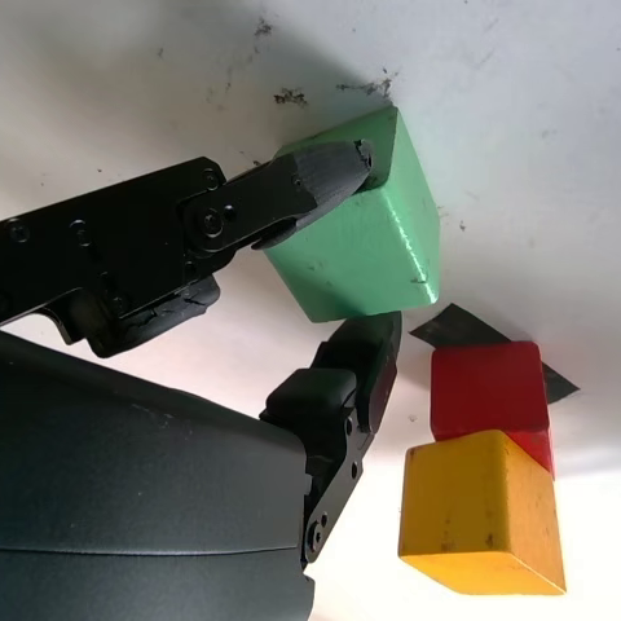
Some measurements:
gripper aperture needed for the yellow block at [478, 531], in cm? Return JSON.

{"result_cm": 6.4}

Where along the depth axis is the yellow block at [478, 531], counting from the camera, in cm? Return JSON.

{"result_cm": 18.5}

